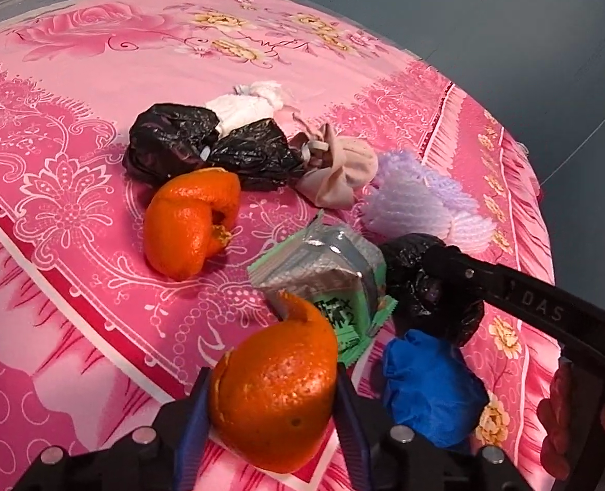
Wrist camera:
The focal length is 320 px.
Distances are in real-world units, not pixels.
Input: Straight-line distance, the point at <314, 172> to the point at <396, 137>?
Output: Roughly 0.236 meters in a straight line.
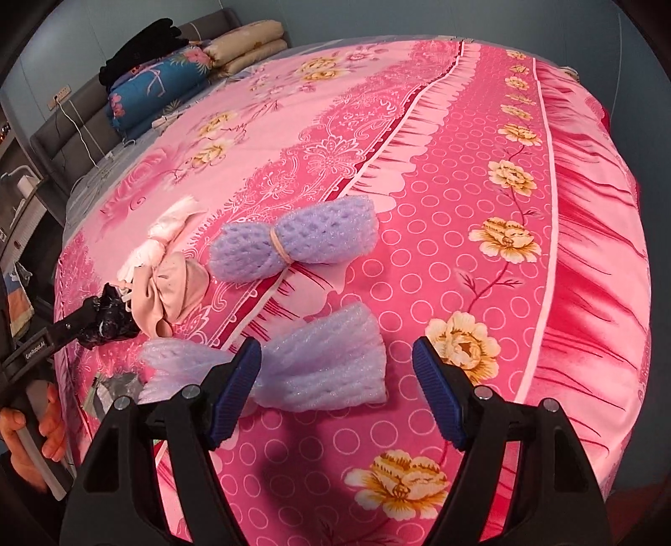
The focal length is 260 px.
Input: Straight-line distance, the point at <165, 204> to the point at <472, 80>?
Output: Roughly 0.558 meters in a straight line.
